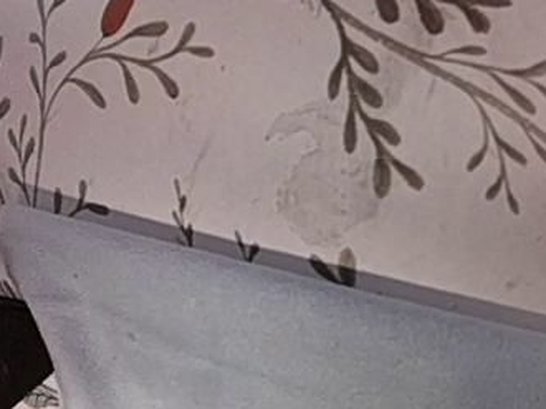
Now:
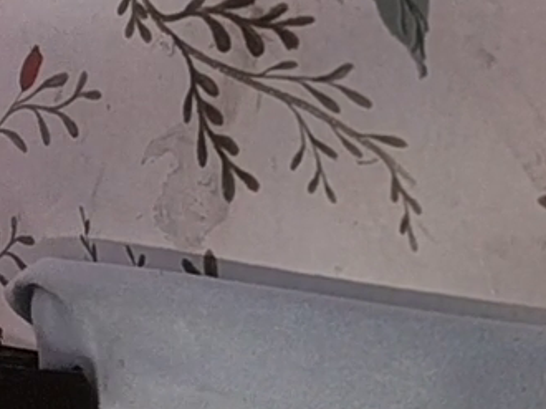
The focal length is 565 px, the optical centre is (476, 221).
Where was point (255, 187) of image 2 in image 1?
[418, 185]
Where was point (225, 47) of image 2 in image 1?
[392, 17]
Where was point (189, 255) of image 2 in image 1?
[320, 253]
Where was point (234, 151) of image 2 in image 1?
[393, 140]
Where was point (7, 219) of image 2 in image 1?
[74, 182]
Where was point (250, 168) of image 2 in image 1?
[413, 162]
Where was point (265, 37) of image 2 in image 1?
[446, 13]
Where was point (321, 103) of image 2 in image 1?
[513, 100]
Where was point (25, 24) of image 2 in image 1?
out of view
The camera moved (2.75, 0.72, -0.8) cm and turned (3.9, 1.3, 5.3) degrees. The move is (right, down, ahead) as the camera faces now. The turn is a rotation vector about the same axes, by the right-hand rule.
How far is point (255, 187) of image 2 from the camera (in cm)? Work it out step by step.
Same point in image 1: (418, 185)
Lens distortion: too large to triangulate
Depth ≈ 9.3 cm
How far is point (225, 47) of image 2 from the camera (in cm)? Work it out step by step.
Same point in image 1: (392, 17)
Lens distortion: too large to triangulate
Depth ≈ 9.1 cm
